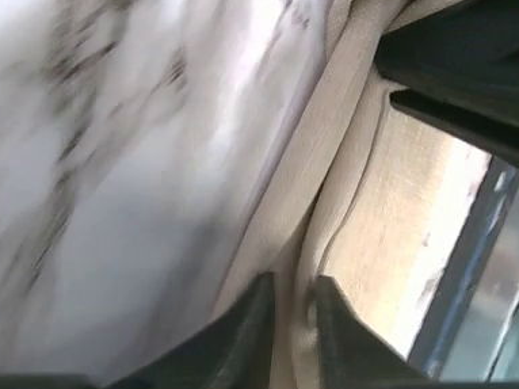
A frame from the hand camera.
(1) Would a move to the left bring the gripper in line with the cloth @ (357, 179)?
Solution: no
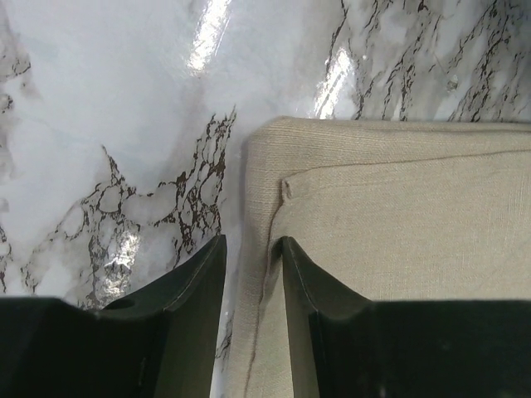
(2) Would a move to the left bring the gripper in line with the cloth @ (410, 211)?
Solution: no
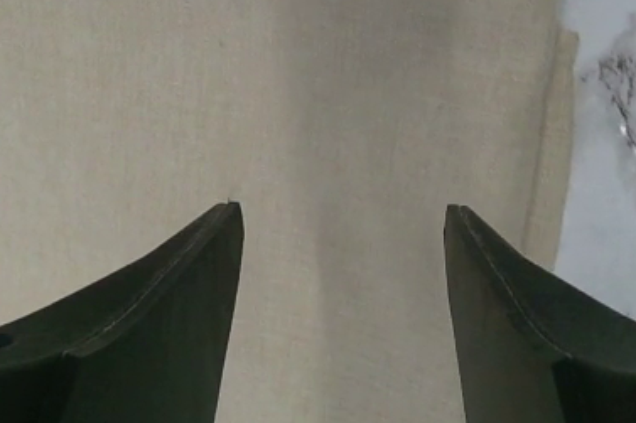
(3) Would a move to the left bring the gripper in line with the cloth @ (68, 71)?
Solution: yes
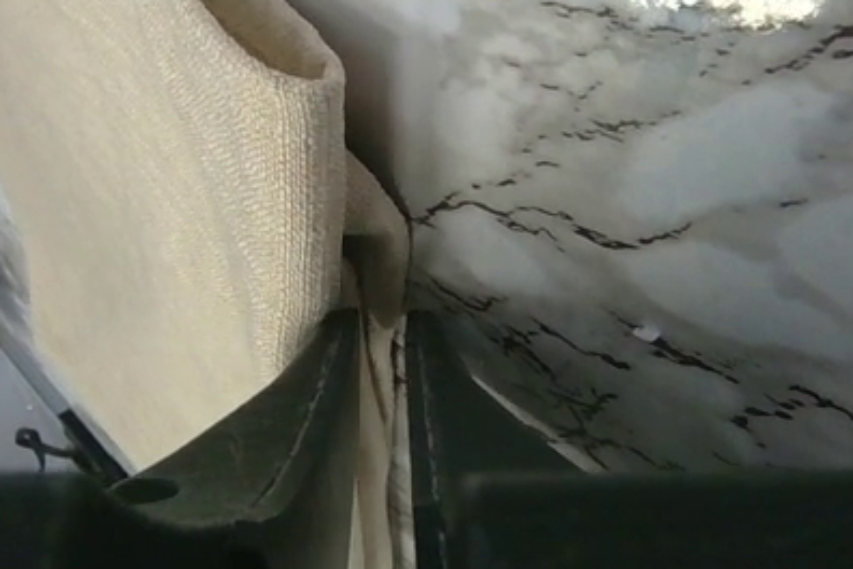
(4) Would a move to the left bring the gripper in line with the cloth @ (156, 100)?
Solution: yes
